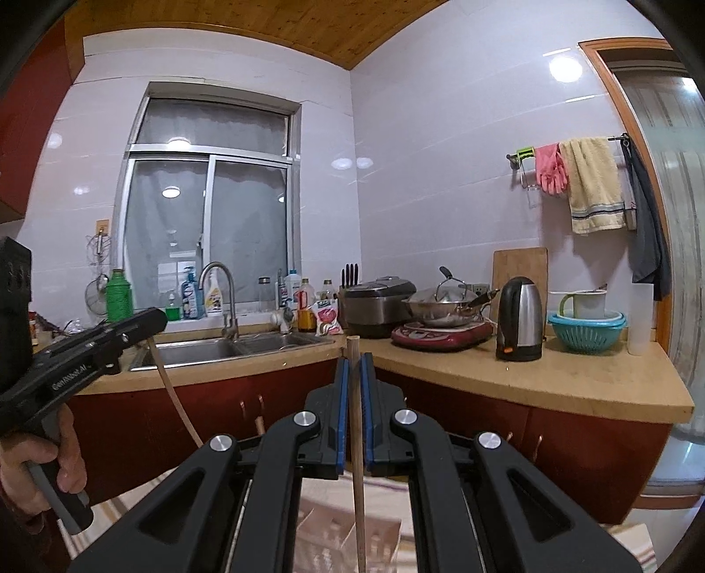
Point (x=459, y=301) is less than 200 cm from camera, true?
yes
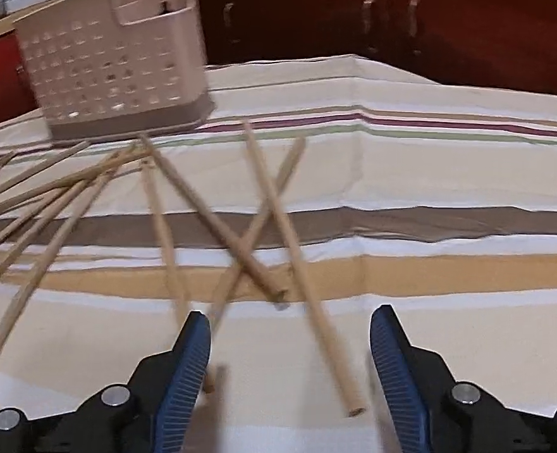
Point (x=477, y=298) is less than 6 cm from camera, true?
no
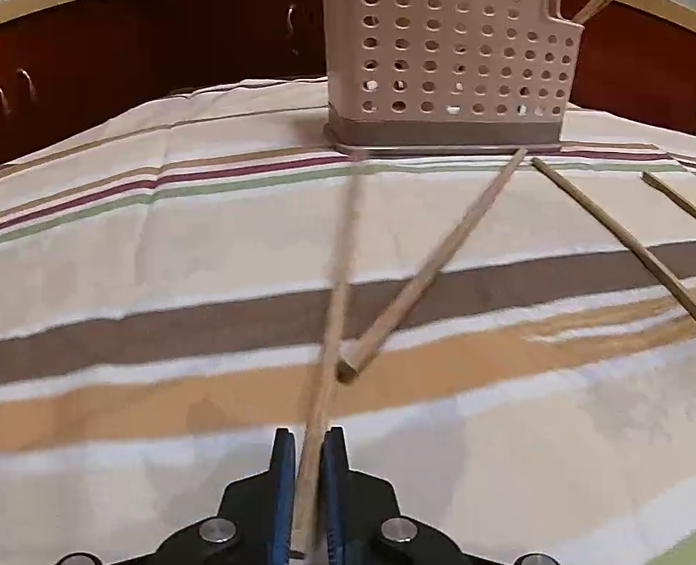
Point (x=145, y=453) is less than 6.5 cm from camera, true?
no
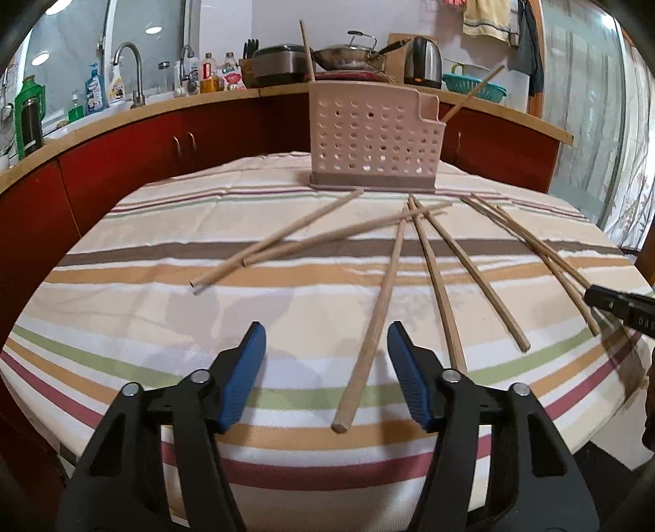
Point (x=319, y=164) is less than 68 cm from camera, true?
yes
